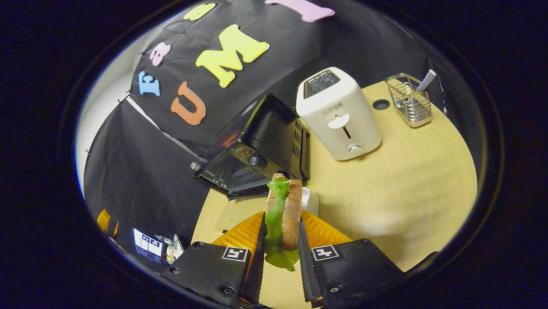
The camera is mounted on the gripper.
- For this image, is the camera closer to point (326, 223) or not, when compared with point (264, 132)?
= yes
- Say the depth of point (266, 145). Measure in centimetres.
= 25.6
- Estimate the distance from the camera to point (230, 187). Measure in centimetres.
= 48.2
- Checking: how far is point (284, 165) from my camera right now? Measure in centimetres.
= 26.9
- Compute the depth of point (174, 112) in camera coordinates. Measure in centimetres.
= 82.7
- depth of point (181, 146)
Measure in centimetres.
= 109.4
